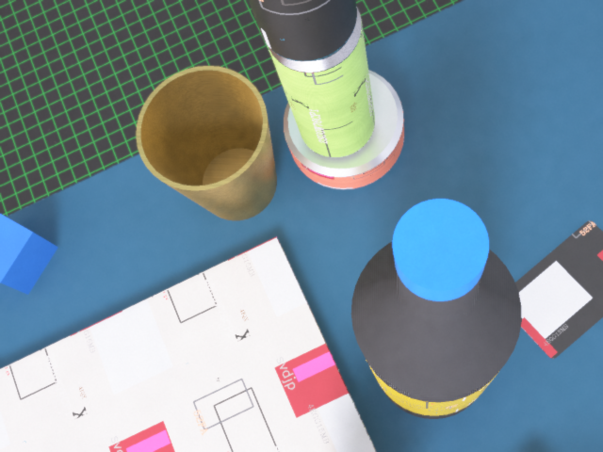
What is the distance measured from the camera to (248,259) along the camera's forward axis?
0.561 metres

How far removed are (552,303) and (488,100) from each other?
0.510ft

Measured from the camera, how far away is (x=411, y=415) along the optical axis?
52.8 cm

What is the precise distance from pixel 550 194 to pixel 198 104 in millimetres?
252

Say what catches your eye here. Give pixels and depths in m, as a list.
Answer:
- bottle (436, 311): 0.280 m
- cup (210, 141): 0.579 m

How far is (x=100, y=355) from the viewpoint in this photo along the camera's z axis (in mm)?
557

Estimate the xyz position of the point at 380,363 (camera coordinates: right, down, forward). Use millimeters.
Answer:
(34, 61, 349)

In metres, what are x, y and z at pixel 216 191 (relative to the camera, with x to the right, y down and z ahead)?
(-0.052, -0.021, 0.490)

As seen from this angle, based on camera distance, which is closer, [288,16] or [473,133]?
[288,16]

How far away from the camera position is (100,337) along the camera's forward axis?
22.07 inches

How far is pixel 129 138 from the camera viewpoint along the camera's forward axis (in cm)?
155.0

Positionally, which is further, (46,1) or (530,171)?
(46,1)

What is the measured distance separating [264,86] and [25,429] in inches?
42.50

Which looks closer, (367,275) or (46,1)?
(367,275)

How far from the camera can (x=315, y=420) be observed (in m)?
0.523

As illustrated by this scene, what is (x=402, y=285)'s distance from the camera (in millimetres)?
276

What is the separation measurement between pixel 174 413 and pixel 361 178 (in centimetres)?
20.5

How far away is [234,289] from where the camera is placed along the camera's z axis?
556mm
